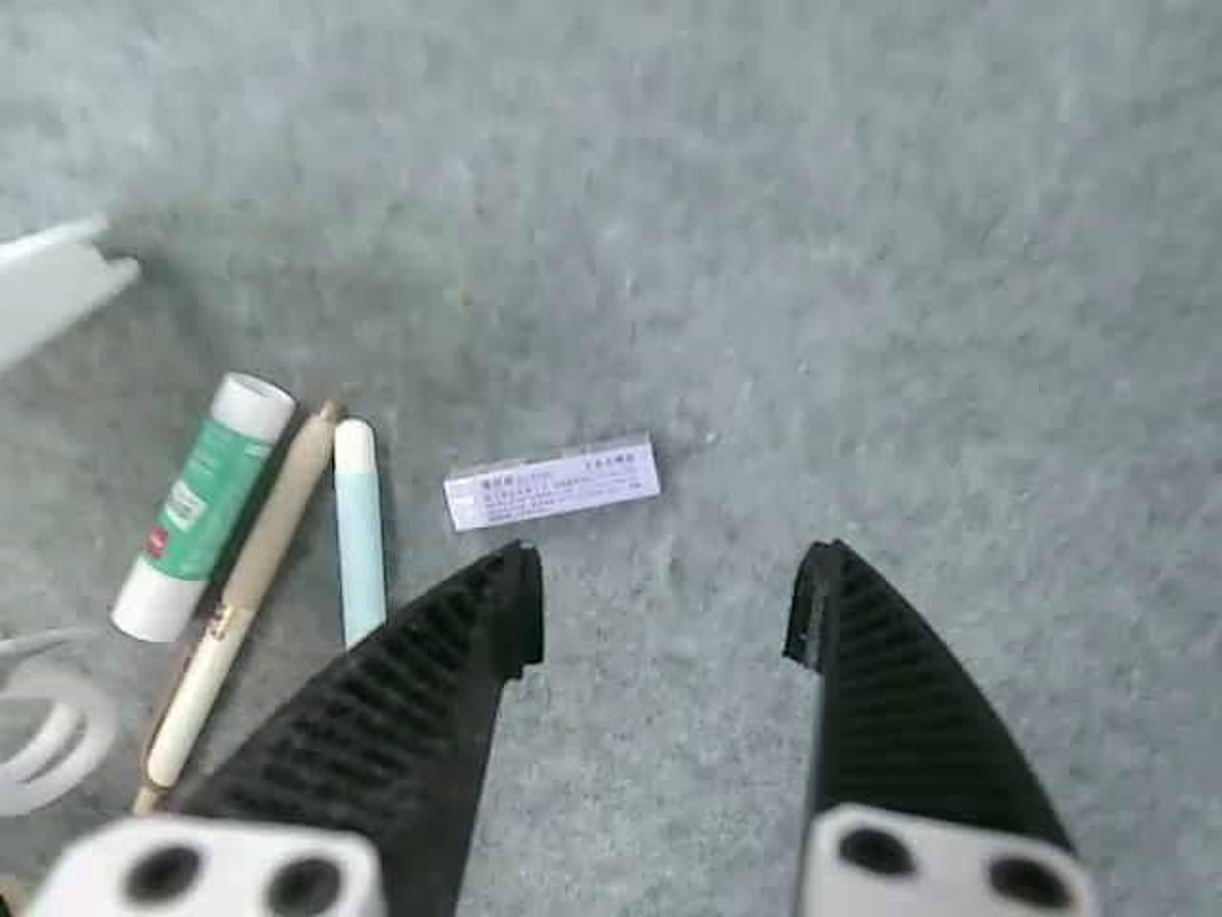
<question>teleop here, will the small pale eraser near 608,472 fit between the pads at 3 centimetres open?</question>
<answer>Yes</answer>
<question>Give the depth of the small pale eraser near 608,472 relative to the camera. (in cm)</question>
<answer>25 centimetres</answer>
